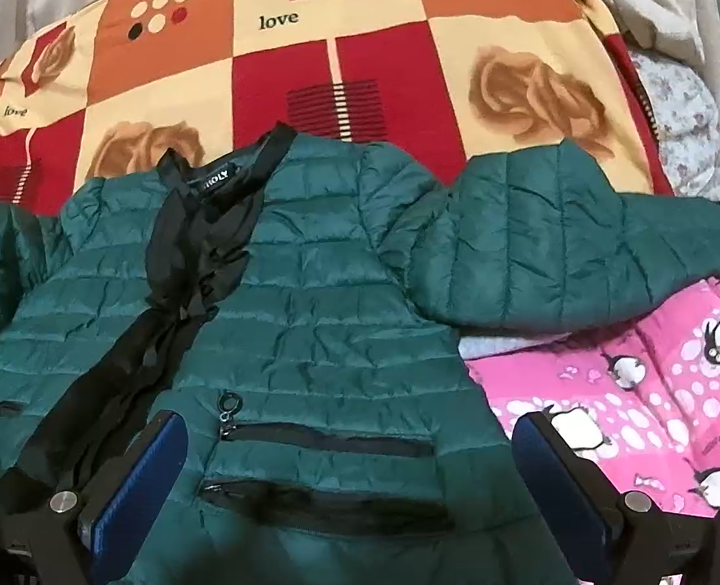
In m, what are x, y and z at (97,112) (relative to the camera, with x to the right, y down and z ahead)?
(-0.396, -0.278, 0.477)

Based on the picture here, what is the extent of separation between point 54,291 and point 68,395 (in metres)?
0.204

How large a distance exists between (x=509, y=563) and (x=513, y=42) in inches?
21.60

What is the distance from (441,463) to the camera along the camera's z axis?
184 mm

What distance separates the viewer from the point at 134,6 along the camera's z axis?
1.536 ft

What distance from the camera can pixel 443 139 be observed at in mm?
438

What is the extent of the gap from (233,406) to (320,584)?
11.4 cm

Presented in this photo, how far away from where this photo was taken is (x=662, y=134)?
0.456 meters

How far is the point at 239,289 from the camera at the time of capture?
348 millimetres

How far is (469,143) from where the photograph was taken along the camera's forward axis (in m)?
0.433

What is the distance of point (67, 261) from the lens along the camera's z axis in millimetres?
365

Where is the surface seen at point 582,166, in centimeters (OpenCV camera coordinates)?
(19.0, -10.8, 29.5)

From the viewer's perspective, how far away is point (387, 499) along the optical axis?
162mm

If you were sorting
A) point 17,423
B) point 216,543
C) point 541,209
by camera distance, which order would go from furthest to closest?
point 541,209
point 17,423
point 216,543

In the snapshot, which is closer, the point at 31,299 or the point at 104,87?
the point at 31,299

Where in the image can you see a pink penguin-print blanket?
[699, 427]

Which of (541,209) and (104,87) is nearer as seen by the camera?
(541,209)

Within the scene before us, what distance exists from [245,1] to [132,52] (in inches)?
7.54
